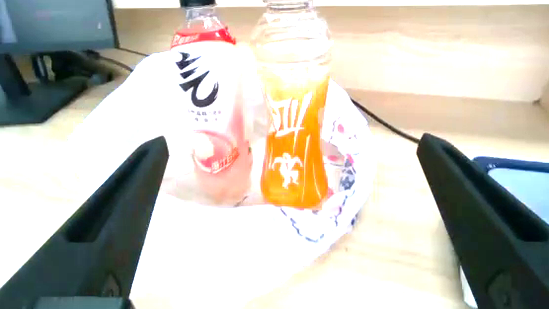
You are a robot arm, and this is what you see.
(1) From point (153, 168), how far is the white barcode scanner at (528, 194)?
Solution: About 28.2 centimeters.
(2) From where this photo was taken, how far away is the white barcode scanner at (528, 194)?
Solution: About 25.5 centimeters.
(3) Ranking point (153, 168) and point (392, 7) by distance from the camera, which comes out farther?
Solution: Point (392, 7).
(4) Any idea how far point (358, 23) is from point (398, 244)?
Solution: About 39.0 centimeters.
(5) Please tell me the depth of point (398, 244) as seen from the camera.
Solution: About 30.1 centimeters.
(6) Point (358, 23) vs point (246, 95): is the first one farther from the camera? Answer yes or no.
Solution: Yes.
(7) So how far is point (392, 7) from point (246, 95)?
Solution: About 28.5 centimeters.
